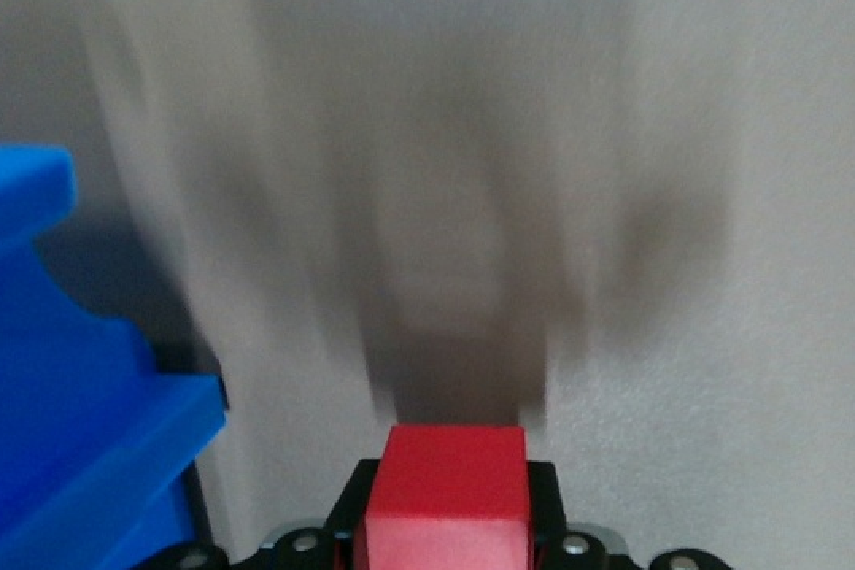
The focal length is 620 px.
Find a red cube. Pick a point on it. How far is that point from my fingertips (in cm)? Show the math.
Where the fingertips would meet: pixel (452, 522), depth ~ 16.4 cm
Red cube: pixel (450, 529), depth ~ 12.7 cm
Ahead = object depth - fingertip depth = 12.7 - 16.4 = -3.7 cm
Right of the fingertips ~ 0.2 cm
Down from the fingertips ~ -1.2 cm
Straight-line distance = sqrt(ahead**2 + right**2 + down**2) = sqrt((-3.7)**2 + 0.2**2 + (-1.2)**2) = 3.9 cm
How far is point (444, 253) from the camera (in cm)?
17.2
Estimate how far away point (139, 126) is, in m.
0.169
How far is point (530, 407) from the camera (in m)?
0.185
